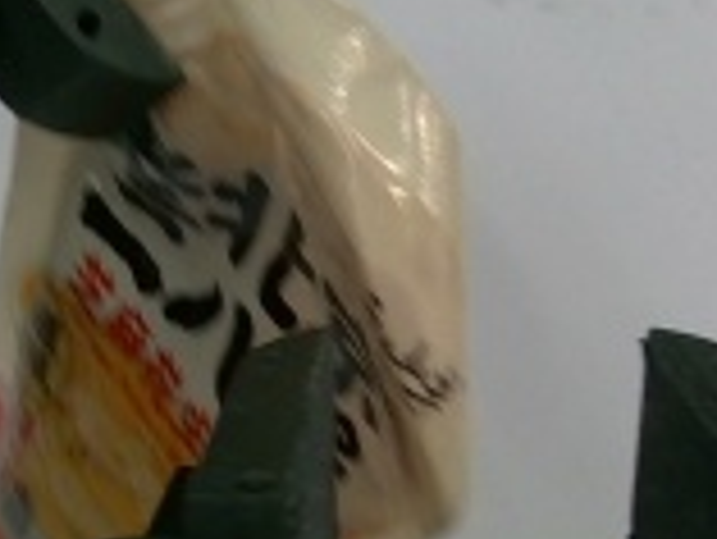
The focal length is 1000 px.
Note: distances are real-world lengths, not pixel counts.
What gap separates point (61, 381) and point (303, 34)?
9.2 centimetres

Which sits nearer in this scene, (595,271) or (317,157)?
(317,157)

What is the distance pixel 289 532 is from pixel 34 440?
11.9 centimetres

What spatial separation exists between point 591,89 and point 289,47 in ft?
0.94

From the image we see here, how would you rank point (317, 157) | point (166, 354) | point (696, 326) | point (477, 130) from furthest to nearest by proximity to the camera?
point (477, 130) → point (696, 326) → point (166, 354) → point (317, 157)

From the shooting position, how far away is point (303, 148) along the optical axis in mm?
92

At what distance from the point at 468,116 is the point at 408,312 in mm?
254

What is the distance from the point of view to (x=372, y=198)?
0.299 ft

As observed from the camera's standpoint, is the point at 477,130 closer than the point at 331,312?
No

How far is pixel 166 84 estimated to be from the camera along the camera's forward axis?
4.55 inches

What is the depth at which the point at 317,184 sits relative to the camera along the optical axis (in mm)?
92

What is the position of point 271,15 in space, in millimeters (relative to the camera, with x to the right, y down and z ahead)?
(-8, -23, 93)

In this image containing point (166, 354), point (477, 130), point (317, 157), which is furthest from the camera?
point (477, 130)

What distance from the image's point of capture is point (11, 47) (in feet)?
0.37

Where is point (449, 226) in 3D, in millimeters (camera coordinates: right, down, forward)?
(9, -4, 95)

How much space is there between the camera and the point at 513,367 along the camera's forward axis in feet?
0.92

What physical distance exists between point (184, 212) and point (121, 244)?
1.9 centimetres

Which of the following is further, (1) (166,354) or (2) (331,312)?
(1) (166,354)

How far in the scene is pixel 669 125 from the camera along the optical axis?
1.172 feet

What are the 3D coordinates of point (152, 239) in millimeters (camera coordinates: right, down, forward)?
(-25, -3, 122)

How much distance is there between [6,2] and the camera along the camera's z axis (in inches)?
4.30

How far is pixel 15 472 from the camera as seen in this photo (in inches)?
7.25
